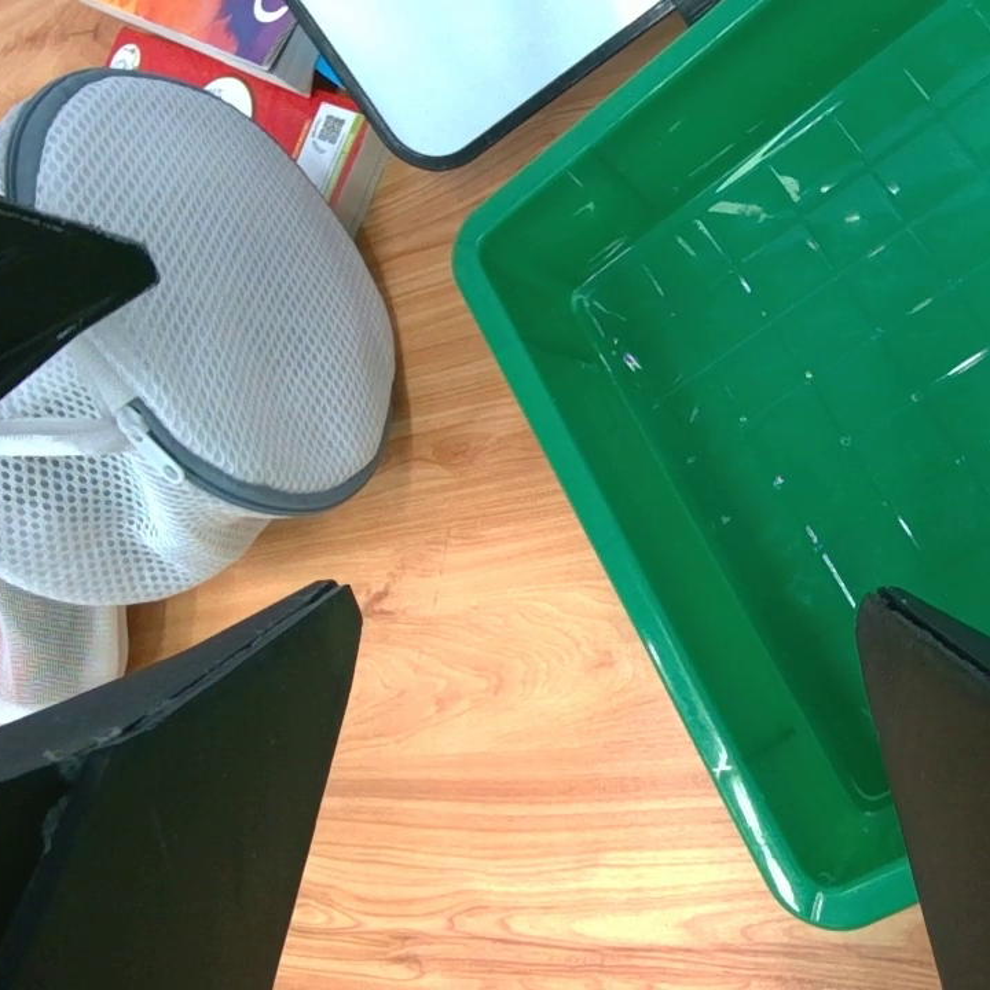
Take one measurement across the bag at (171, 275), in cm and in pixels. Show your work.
True size ≈ 19.1 cm
Endpoints: (98, 605), (212, 95)
Size in pixels = √((212 - 98)² + (605 - 95)²) = 523 px
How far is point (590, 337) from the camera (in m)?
0.339
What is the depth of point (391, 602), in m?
0.376
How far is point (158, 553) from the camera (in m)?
0.330
